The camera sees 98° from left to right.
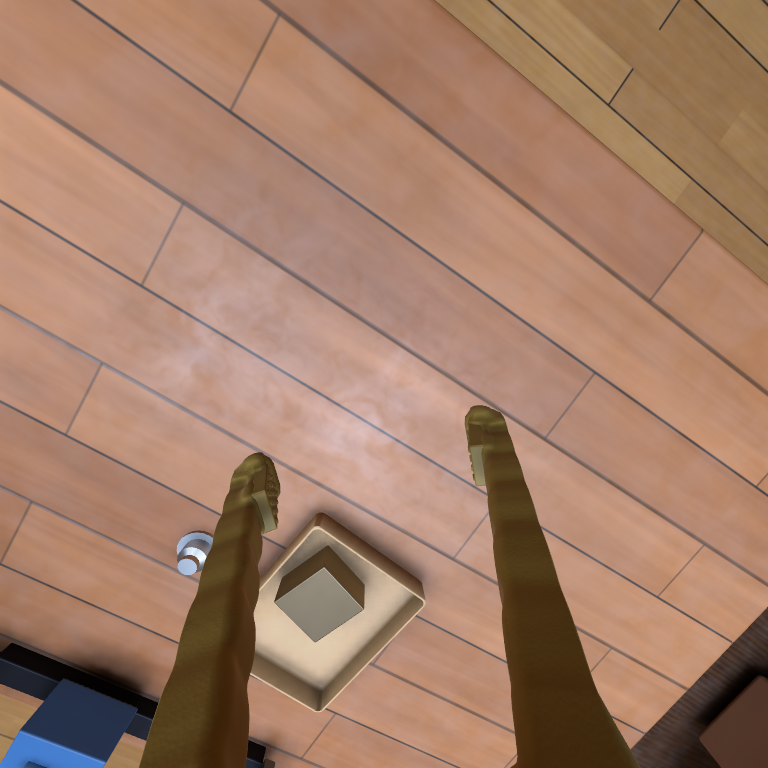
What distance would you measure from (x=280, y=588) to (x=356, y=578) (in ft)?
0.28

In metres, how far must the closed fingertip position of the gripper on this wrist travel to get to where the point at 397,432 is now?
0.20

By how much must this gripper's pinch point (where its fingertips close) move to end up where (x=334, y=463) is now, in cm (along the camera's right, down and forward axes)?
(-4.9, 5.4, 19.7)

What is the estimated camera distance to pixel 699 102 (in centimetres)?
103.8

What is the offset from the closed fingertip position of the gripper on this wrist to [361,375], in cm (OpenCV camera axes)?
(-1.7, -4.3, 17.9)

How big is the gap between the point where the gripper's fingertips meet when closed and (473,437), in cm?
5.6

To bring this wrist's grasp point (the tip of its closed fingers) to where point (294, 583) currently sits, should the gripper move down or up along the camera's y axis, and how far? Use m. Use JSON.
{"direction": "down", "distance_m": 0.180}

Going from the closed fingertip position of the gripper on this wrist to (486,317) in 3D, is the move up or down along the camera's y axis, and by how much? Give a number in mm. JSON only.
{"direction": "up", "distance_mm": 103}

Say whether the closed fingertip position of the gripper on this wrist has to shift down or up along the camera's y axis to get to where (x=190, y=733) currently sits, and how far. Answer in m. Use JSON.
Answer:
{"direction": "down", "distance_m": 0.022}

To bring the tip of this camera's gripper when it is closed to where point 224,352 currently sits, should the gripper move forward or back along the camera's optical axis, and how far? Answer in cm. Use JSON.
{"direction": "forward", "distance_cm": 16.7}

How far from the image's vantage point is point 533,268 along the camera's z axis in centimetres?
33.5

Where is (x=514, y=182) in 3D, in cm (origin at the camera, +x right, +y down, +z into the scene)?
(12.6, -19.4, 31.9)

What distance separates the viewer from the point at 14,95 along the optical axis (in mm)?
286

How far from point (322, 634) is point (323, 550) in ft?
0.28

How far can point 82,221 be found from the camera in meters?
0.31

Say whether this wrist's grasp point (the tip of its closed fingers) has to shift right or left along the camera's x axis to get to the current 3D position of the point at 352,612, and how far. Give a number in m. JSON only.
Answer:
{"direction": "left", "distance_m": 0.028}

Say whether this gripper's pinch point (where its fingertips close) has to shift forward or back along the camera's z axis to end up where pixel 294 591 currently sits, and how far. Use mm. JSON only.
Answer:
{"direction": "forward", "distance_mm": 180}

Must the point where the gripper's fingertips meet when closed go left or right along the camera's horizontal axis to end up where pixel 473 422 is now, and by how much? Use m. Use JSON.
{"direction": "right", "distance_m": 0.047}

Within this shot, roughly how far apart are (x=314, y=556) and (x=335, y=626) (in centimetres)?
7.5

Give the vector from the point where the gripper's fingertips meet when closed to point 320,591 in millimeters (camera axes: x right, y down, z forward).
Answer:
(-61, 187, 182)
